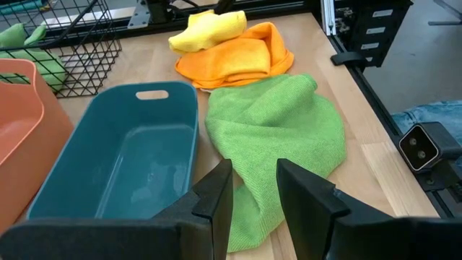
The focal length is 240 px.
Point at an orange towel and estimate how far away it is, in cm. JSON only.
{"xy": [250, 58], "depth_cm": 41.8}
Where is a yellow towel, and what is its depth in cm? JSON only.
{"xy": [212, 28], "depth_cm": 40.1}
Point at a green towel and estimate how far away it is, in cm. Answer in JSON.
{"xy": [271, 122], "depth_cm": 32.0}
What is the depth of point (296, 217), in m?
0.08
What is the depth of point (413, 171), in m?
0.29
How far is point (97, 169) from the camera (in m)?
0.32
